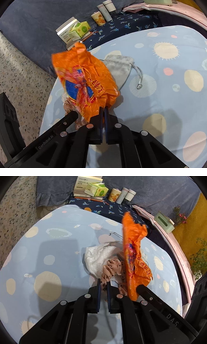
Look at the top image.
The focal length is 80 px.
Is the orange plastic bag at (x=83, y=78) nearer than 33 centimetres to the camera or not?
Yep
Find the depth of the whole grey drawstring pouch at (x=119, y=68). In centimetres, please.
Around 16.4 centimetres
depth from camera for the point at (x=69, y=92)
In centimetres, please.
Around 13.0 centimetres
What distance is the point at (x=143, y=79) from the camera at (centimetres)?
Around 13.5 centimetres
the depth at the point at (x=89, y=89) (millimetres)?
Around 131 millimetres
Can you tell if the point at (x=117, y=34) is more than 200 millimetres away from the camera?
Yep
